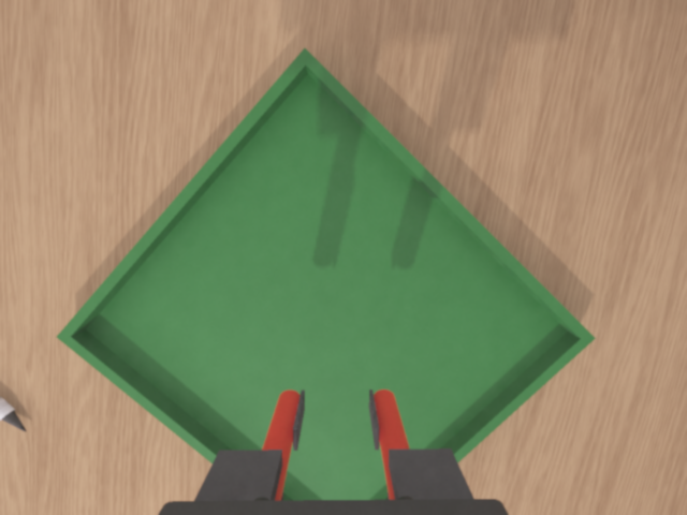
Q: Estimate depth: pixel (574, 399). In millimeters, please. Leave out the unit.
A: 198
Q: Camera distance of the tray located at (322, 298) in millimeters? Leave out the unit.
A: 186
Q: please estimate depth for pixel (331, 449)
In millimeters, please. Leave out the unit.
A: 199
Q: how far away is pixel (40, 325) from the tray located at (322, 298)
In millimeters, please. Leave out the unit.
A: 160
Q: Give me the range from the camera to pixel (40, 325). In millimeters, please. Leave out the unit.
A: 192
